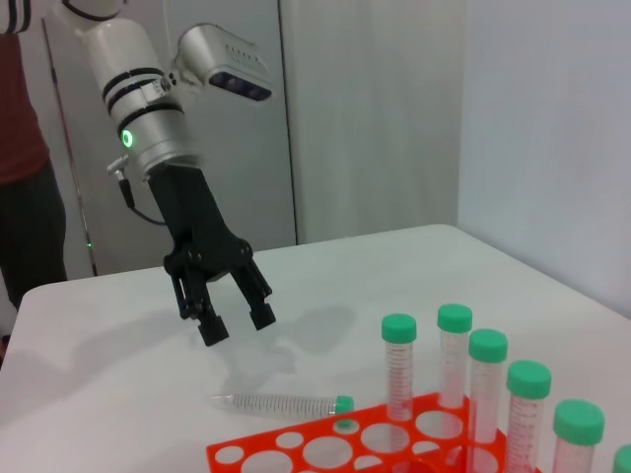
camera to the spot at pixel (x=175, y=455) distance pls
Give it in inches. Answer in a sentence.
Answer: The z-distance from the camera to the spot at pixel (x=175, y=455) is 17.3 inches.
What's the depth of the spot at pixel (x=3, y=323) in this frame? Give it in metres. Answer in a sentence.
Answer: The camera is separated from the spot at pixel (x=3, y=323) by 2.129 metres.
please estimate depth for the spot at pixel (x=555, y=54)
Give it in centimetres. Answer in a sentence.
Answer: From where the picture was taken, the spot at pixel (x=555, y=54) is about 67.7 centimetres away.
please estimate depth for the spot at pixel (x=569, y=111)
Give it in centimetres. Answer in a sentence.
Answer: From where the picture was taken, the spot at pixel (x=569, y=111) is about 67.0 centimetres away.
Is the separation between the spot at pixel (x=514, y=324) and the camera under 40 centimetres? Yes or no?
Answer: no
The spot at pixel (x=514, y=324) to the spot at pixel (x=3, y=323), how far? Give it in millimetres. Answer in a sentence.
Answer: The direct distance between the spot at pixel (x=514, y=324) and the spot at pixel (x=3, y=323) works out to 2018 millimetres.
